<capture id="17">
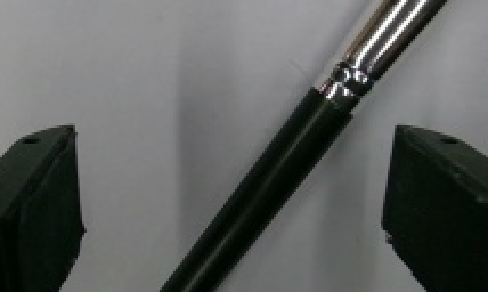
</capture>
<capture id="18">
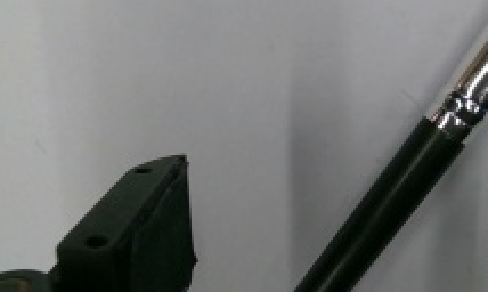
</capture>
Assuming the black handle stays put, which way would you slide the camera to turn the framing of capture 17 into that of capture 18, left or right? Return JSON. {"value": "left"}
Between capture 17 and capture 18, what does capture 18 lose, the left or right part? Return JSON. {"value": "right"}
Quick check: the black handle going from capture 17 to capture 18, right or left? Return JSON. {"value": "right"}
